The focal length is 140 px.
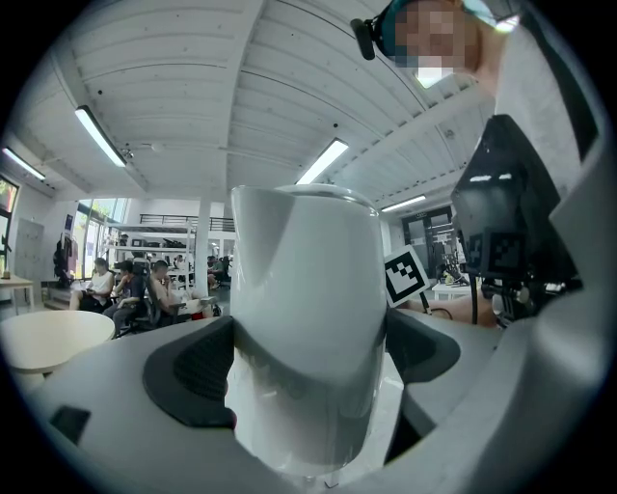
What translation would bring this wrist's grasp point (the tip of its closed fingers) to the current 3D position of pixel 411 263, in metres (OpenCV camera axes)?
(0.162, -0.030, 0.098)

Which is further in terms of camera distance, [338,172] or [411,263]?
[338,172]

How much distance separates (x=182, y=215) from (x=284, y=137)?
511.2 cm

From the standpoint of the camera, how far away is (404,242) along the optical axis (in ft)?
12.670

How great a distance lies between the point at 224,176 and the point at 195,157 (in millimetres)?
456

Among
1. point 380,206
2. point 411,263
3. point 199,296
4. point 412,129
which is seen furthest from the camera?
point 380,206

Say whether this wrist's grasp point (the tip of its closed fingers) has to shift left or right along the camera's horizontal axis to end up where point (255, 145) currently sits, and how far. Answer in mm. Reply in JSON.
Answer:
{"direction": "left", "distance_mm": 593}

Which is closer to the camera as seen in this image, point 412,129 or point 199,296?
point 412,129

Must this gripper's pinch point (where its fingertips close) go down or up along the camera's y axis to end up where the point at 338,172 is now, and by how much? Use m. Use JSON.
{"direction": "up", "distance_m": 1.204}

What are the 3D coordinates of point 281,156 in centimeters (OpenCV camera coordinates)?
(-32.0, -116.7, 162.9)

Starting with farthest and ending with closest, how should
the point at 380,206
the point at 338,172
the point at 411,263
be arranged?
the point at 380,206 > the point at 338,172 > the point at 411,263

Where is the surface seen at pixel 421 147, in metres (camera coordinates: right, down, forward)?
(1.465, -1.314, 1.338)

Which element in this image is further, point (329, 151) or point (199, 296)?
point (199, 296)

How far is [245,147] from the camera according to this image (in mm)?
1394

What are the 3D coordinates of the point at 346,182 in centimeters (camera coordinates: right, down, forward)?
(66.6, -113.7, 229.9)

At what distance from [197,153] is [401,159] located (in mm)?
2689

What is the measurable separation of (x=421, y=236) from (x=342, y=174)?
3.232 m

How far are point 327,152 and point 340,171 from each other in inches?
32.71

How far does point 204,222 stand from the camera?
215.9cm

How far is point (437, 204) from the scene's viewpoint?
2.959 meters

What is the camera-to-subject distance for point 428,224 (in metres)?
3.324

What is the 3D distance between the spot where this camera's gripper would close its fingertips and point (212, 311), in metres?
2.262

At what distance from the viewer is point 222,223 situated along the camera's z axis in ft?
18.174

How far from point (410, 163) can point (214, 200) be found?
323.1 cm

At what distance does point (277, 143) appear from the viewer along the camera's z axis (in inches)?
54.93

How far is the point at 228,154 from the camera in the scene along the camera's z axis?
1477 millimetres

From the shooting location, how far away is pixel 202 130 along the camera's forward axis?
1.035 metres
